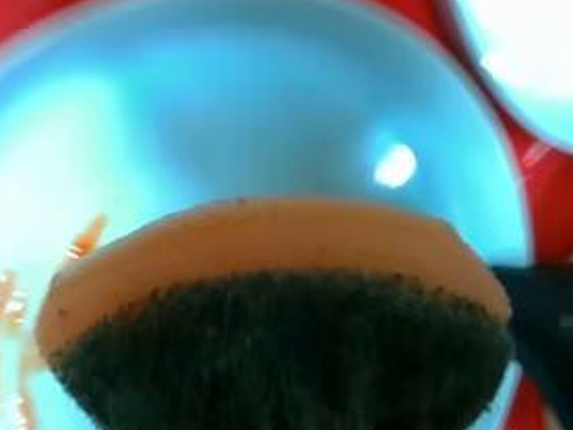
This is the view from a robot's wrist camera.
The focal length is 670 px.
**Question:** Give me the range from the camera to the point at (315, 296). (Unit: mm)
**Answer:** 75 mm

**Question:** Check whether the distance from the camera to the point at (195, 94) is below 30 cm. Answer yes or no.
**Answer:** Yes

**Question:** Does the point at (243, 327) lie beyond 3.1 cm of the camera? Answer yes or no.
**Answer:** Yes

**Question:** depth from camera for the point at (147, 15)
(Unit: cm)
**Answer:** 15.2 cm

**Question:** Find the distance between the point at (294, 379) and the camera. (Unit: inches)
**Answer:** 2.9 in

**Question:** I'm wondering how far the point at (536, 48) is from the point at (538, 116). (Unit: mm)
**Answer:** 20 mm

